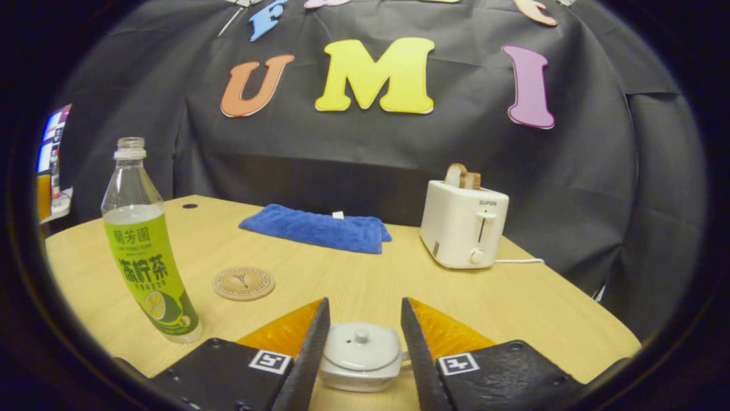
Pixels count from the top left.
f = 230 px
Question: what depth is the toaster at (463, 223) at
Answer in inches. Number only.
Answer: 15.3

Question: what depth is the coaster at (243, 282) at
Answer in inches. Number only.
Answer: 10.8

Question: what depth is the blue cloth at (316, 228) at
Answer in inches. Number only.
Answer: 21.0

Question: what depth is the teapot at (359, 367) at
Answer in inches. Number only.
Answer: 3.9

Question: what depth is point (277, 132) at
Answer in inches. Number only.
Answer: 28.4

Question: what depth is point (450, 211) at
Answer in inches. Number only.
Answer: 15.9

